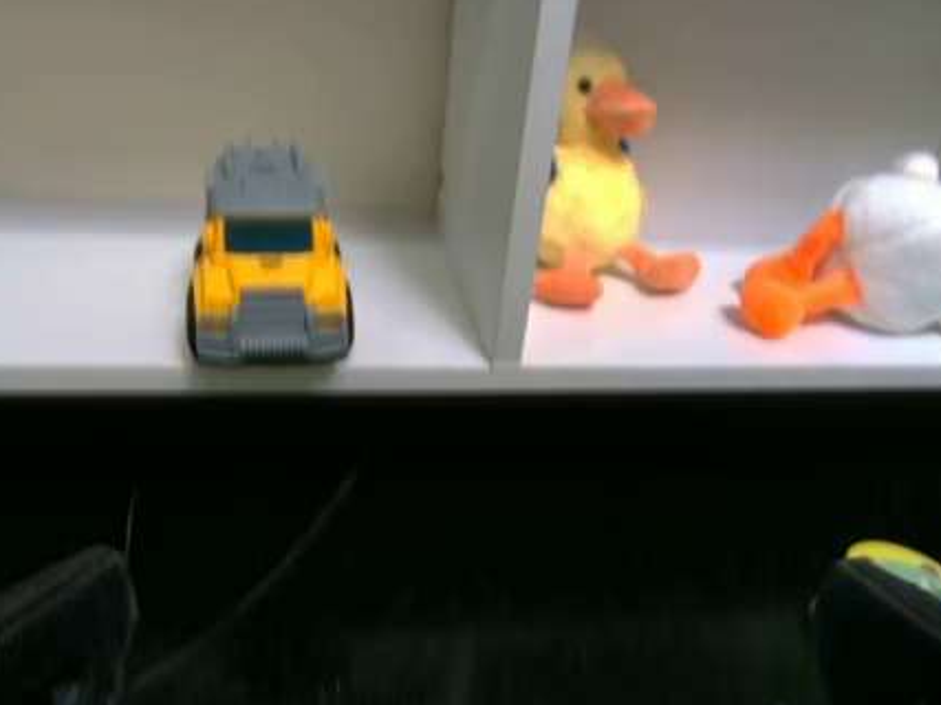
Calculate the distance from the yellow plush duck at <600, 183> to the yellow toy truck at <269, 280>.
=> Around 18.1 centimeters.
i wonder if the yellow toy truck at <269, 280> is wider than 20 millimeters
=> Yes.
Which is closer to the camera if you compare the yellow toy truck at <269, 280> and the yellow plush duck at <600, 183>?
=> The yellow toy truck is closest.
